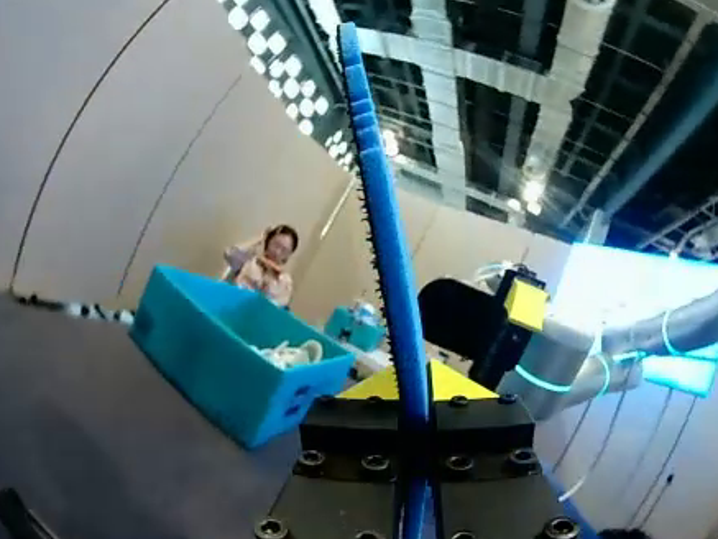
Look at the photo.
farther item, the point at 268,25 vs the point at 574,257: the point at 268,25
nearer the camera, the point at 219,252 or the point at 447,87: the point at 219,252
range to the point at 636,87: 3.41 meters
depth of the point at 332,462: 0.07 meters
